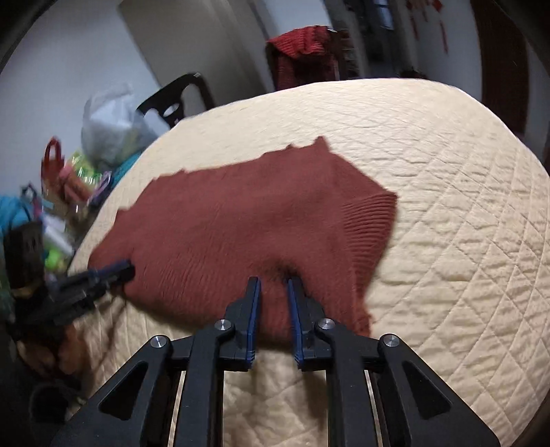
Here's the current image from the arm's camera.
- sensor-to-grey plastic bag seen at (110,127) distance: 22.5 in
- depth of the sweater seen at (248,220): 6.0 in
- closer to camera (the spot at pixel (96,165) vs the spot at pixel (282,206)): the spot at pixel (282,206)
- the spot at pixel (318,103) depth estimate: 12.2 in
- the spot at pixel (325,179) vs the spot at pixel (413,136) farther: the spot at pixel (413,136)
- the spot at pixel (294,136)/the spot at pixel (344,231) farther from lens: the spot at pixel (294,136)
